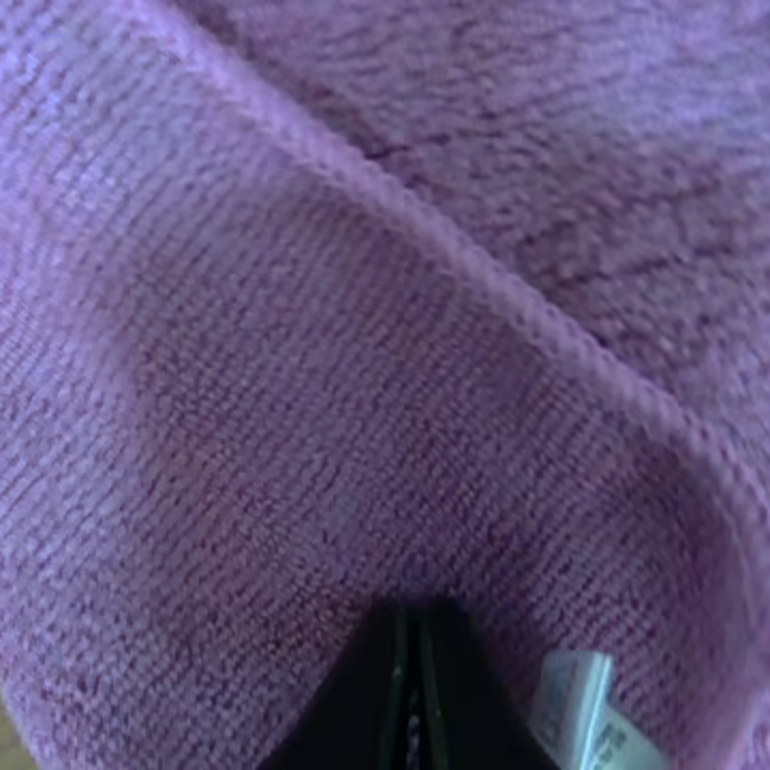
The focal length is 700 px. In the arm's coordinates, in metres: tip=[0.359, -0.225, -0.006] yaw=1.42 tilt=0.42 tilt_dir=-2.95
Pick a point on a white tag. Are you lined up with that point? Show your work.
White tag: pixel (595, 717)
Going straight down, the gripper lands at: (405, 628)
Gap right in the image ≈ 0.026 m
Gap up in the image ≈ -0.010 m
Image right, in the arm's axes = (cos(yaw), sin(yaw)) = (cos(1.42), sin(1.42)) = (0.150, 0.989)
Image up, in the arm's axes = (-sin(yaw), cos(yaw)) = (-0.989, 0.150)
Move = gap right × image right + gap up × image up = 0.026 × (0.150, 0.989) + (-0.010) × (-0.989, 0.150) = (0.014, 0.024) m
Goal = tip + move = (0.359, -0.225) + (0.014, 0.024) = (0.373, -0.201) m
Distance to move = √(0.014² + 0.024²) = 0.028 m
Lined up (within 0.02 m)? 0.028 ≥ 0.02, so no
